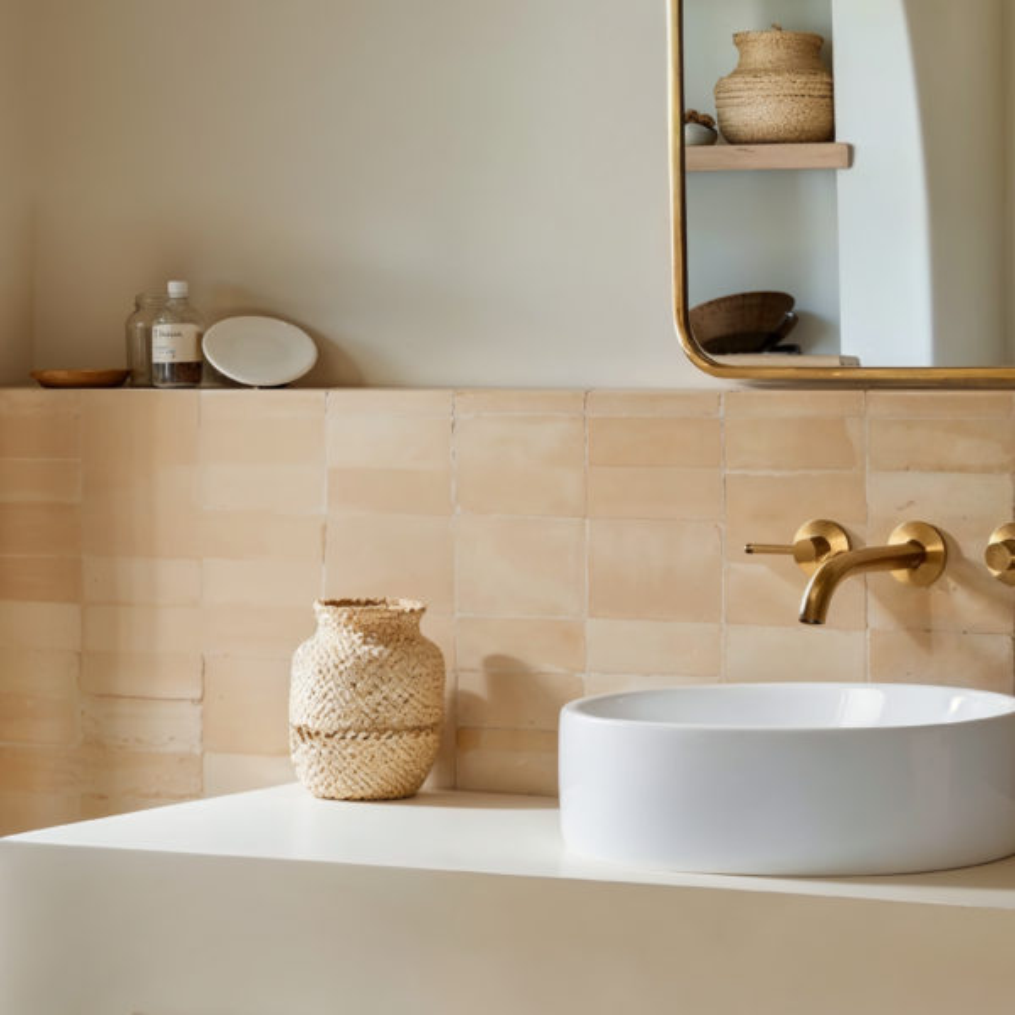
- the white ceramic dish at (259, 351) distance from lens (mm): 1981
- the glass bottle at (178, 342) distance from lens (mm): 1975
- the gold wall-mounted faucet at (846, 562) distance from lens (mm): 1720
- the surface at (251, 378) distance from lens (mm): 1964
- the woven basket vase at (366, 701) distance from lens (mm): 1810
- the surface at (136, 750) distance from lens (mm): 1992
